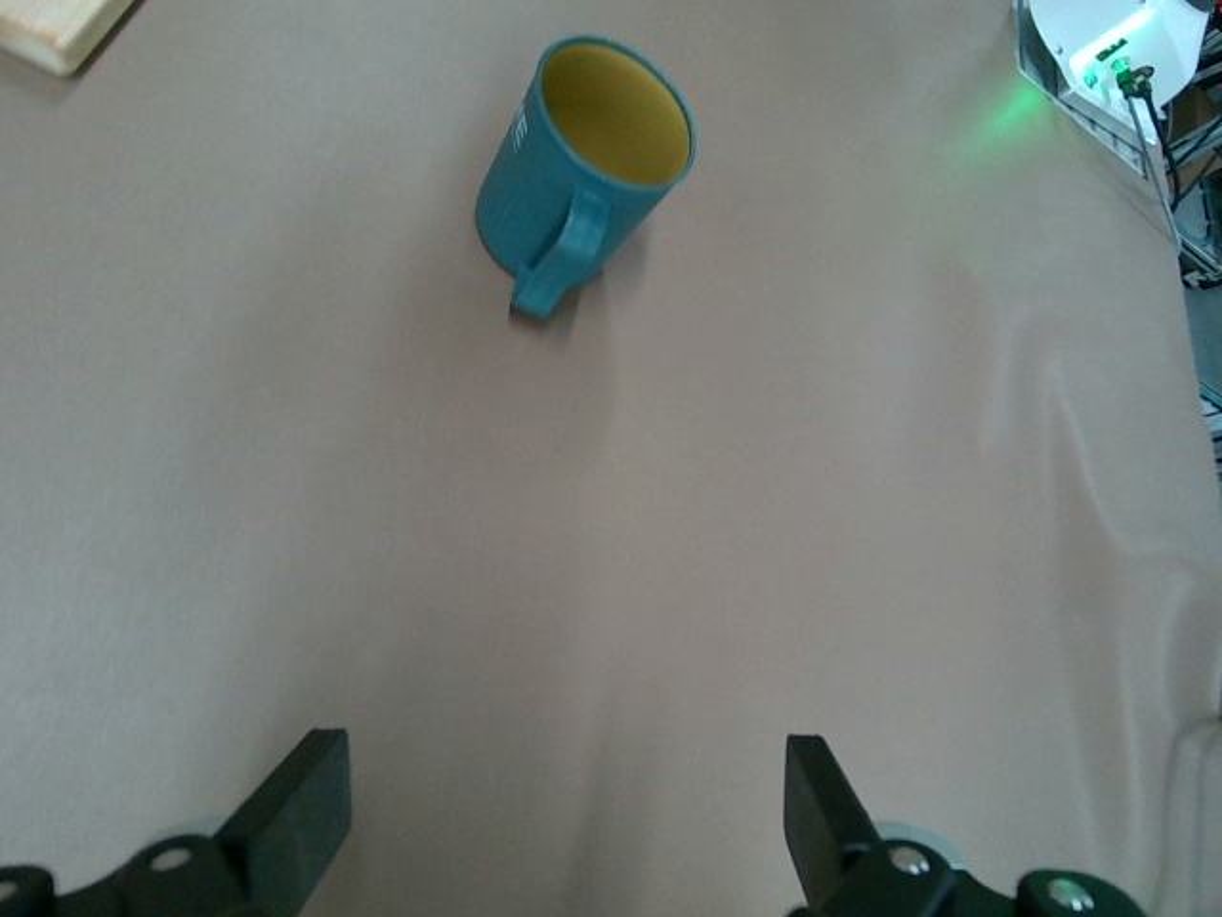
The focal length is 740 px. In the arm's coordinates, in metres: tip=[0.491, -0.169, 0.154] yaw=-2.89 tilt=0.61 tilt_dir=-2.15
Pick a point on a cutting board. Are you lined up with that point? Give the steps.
Cutting board: pixel (52, 33)
Going straight down, the gripper lands at: (418, 728)
Offset right in the picture ≈ -0.165 m
Offset up in the picture ≈ 0.269 m
Picture right, in the arm's axes = (cos(yaw), sin(yaw)) = (cos(-2.89), sin(-2.89)) = (-0.969, -0.249)
Picture up, in the arm's axes = (-sin(yaw), cos(yaw)) = (0.249, -0.969)
Move = offset right * picture right + offset up * picture up = -0.165 * (-0.969, -0.249) + 0.269 * (0.249, -0.969) = (0.227, -0.220) m
Goal = tip + move = (0.491, -0.169) + (0.227, -0.220) = (0.718, -0.389) m
Length of the move = sqrt(0.227^2 + (-0.220)^2) = 0.316 m
Lined up (within 0.02 m)? 0.316 >= 0.02, so no
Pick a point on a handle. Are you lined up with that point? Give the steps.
Handle: pixel (566, 262)
Going straight down, the gripper lands at: (418, 728)
Offset right in the picture ≈ 0.040 m
Offset up in the picture ≈ 0.192 m
Picture right, in the arm's axes = (cos(yaw), sin(yaw)) = (cos(-2.89), sin(-2.89)) = (-0.969, -0.249)
Picture up, in the arm's axes = (-sin(yaw), cos(yaw)) = (0.249, -0.969)
Move = offset right * picture right + offset up * picture up = 0.040 * (-0.969, -0.249) + 0.192 * (0.249, -0.969) = (0.009, -0.196) m
Goal = tip + move = (0.491, -0.169) + (0.009, -0.196) = (0.500, -0.365) m
Length of the move = sqrt(0.009^2 + (-0.196)^2) = 0.196 m
Lined up (within 0.02 m)? 0.196 >= 0.02, so no
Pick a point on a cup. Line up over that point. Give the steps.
Cup: pixel (600, 142)
Going straight down, the gripper lands at: (418, 728)
Offset right in the picture ≈ 0.062 m
Offset up in the picture ≈ 0.273 m
Picture right, in the arm's axes = (cos(yaw), sin(yaw)) = (cos(-2.89), sin(-2.89)) = (-0.969, -0.249)
Picture up, in the arm's axes = (-sin(yaw), cos(yaw)) = (0.249, -0.969)
Move = offset right * picture right + offset up * picture up = 0.062 * (-0.969, -0.249) + 0.273 * (0.249, -0.969) = (0.008, -0.280) m
Goal = tip + move = (0.491, -0.169) + (0.008, -0.280) = (0.499, -0.449) m
Length of the move = sqrt(0.008^2 + (-0.280)^2) = 0.280 m
Lined up before moving (within 0.02 m)? 0.280 >= 0.02, so no
